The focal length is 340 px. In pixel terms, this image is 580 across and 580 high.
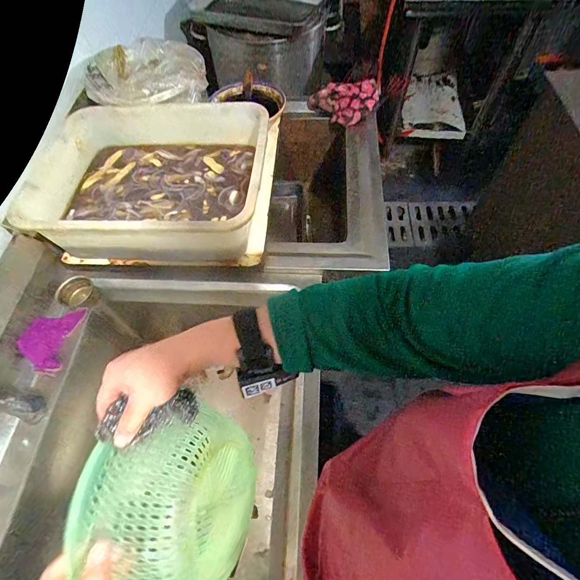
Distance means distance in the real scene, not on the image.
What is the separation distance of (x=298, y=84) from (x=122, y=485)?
1.480 m

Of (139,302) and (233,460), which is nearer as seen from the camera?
(233,460)

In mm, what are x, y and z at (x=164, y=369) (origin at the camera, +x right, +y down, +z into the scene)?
(-126, 80, 341)

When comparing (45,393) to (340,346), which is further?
(45,393)

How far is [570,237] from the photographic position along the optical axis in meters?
0.902

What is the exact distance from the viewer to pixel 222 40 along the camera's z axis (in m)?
1.429

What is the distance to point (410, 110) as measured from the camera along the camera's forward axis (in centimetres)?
211.0

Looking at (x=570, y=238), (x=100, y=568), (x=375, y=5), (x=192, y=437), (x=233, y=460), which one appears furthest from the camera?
(x=375, y=5)

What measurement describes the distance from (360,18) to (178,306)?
1734 mm

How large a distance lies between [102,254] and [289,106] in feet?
2.249

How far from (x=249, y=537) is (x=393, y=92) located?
2095mm

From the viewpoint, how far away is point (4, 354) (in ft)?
1.986

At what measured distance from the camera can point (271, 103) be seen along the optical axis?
3.031 ft

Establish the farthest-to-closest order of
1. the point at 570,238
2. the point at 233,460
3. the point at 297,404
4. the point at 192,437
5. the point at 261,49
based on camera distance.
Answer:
the point at 261,49 > the point at 570,238 > the point at 297,404 > the point at 233,460 > the point at 192,437

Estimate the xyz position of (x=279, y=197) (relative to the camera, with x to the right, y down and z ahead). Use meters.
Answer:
(-0.032, -0.284, 1.066)

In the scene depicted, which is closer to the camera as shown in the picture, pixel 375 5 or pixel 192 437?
pixel 192 437

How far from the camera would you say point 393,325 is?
0.325 metres

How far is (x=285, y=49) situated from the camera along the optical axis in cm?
132.8

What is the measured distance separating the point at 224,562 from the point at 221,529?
0.035 m

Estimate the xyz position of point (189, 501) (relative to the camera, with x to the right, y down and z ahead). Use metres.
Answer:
(-0.101, 0.213, 0.342)

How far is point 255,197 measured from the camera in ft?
1.965

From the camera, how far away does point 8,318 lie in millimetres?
603

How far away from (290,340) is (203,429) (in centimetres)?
15.4
